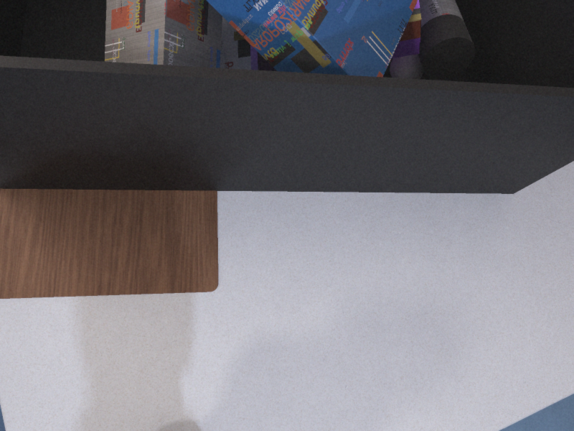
In this photo, of the ball located at (407,67) and the point at (357,21), the one closer to the camera is the point at (357,21).
distance from the point at (416,125) to the ball located at (407,67) is roughly 20 centimetres
The z-distance from the camera to the point at (132,32) is 40 centimetres.
The distance from the point at (318,205) to the point at (420,89) is 22 centimetres.
Relative to the point at (20,74), the point at (318,205) is further back by 24 centimetres.
The camera is separated from the point at (97,20) by 56 centimetres.
